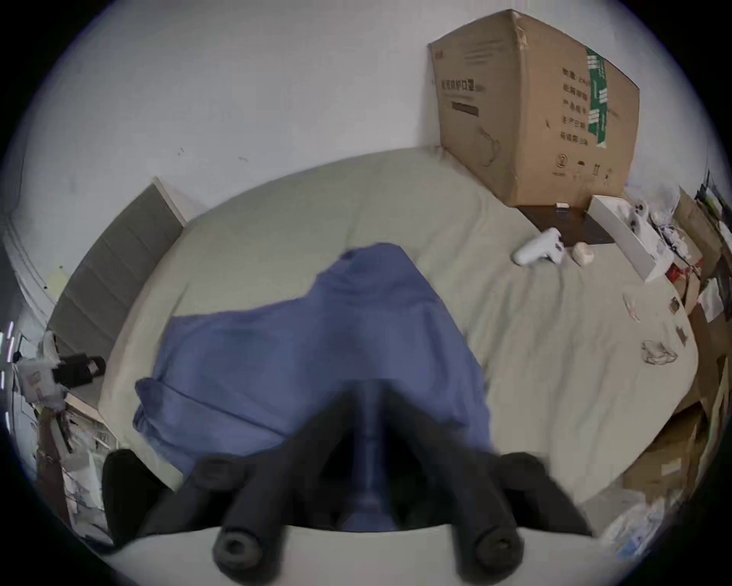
What's the spatial distance between the point at [289, 163] and the shirt near [296, 348], in millimeters? Number only.
931
Between the point at [464, 299] and the point at [509, 154], what's closest to the camera?
point at [464, 299]
Tell me which of the shirt near [296, 348] and the point at [462, 363] sits nearer to the lens.
point at [462, 363]
Is the point at [429, 395] farther from the camera than the point at [414, 184], or is it the other way around?
point at [414, 184]
